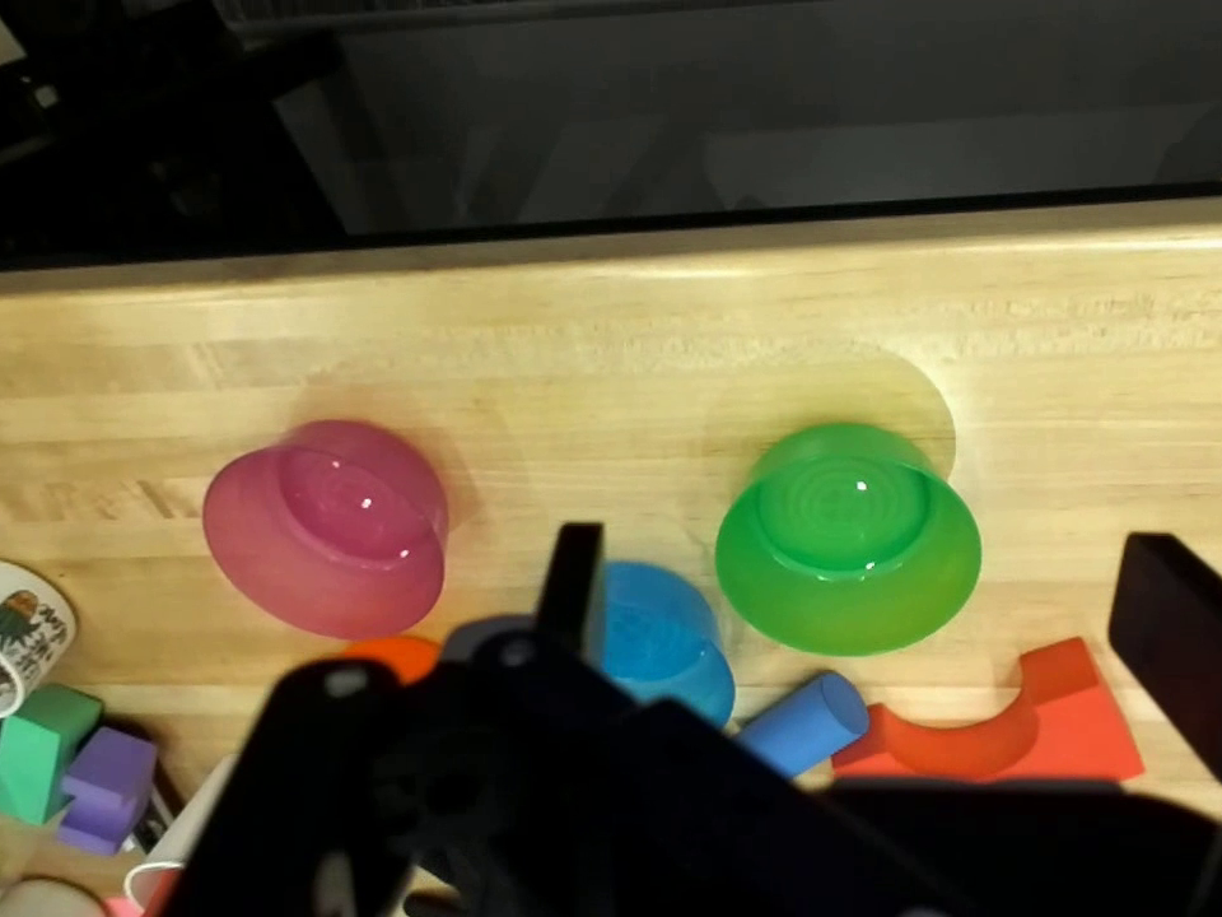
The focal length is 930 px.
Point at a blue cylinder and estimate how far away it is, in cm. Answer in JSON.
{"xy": [805, 724], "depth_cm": 50.7}
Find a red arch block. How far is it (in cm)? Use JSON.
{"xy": [1060, 727], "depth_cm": 48.2}
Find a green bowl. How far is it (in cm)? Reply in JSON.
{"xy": [849, 548], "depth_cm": 47.3}
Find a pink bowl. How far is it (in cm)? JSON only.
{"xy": [335, 530], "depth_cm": 49.7}
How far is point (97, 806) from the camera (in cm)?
58.0
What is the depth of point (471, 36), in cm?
131.9
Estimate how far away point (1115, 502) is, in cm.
45.0
